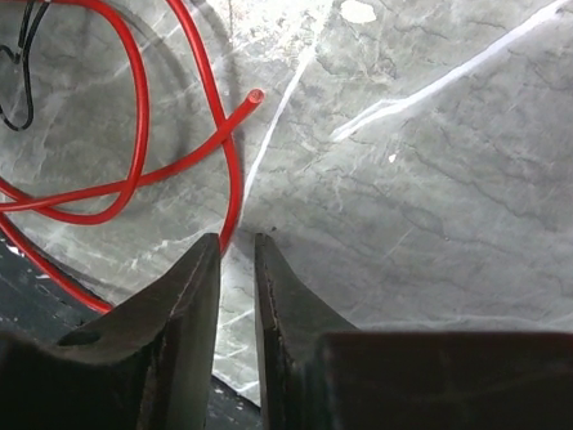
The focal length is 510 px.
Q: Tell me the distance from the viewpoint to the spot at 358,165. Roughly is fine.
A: 5 inches
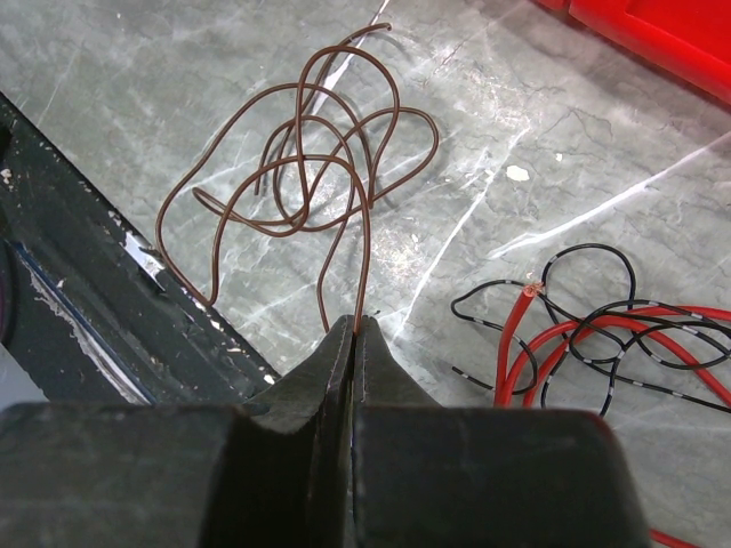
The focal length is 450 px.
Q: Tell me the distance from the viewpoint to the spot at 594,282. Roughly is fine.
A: 6 inches
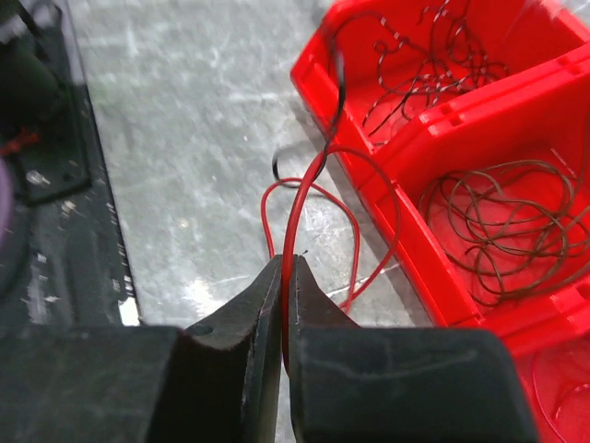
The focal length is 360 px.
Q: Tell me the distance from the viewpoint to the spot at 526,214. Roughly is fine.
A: 11 inches
